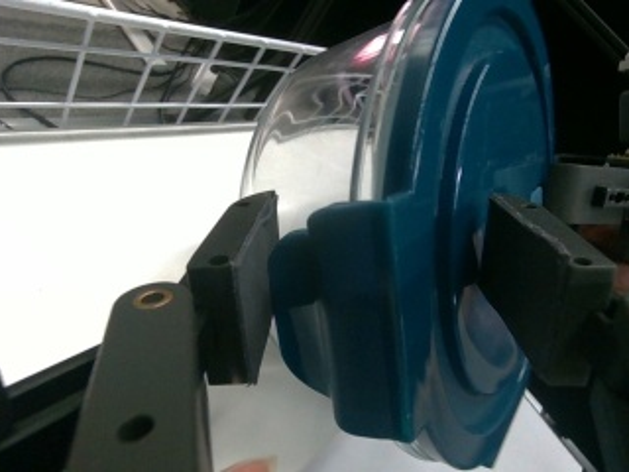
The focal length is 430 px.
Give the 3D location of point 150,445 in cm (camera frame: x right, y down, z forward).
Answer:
(-1.9, 2.4, 5.1)

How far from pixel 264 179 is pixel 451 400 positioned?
0.097 metres

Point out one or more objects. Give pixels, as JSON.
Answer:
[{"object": "round clear tub", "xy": [305, 138]}]

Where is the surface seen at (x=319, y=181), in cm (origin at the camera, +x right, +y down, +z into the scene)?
(0.2, -1.6, 12.8)

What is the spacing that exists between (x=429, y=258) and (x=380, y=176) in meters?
0.022

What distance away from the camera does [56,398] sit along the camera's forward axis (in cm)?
7.4

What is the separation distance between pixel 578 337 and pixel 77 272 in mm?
339

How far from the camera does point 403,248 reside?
87 mm

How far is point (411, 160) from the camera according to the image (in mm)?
91

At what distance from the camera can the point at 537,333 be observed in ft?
0.278

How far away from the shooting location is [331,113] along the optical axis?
0.134 metres

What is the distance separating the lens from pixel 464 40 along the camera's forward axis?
0.102 meters

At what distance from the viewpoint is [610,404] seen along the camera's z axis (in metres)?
0.067

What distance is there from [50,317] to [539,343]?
0.318 meters

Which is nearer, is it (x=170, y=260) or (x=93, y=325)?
(x=93, y=325)

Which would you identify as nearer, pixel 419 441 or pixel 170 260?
pixel 419 441

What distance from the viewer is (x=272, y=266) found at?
0.330 feet
